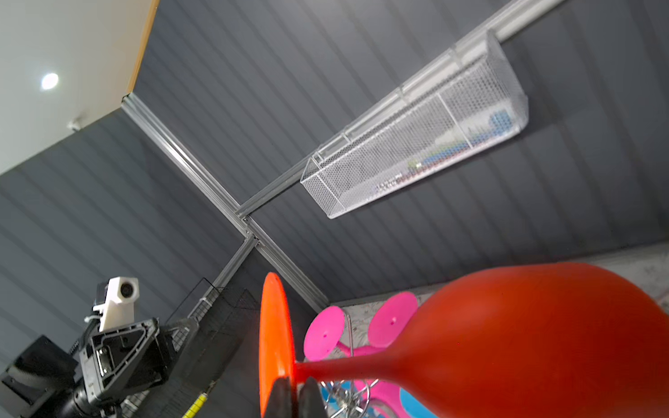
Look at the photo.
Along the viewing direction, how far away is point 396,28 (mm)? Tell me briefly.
Looking through the camera, point 396,28 is about 534 mm away.

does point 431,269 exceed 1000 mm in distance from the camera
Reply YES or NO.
NO

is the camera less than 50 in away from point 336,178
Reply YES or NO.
YES

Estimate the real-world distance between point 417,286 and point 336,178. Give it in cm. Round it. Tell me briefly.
The distance from point 417,286 to point 336,178 is 48 cm.

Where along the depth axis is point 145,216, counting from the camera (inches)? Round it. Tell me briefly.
Point 145,216 appears at a camera distance of 32 in.

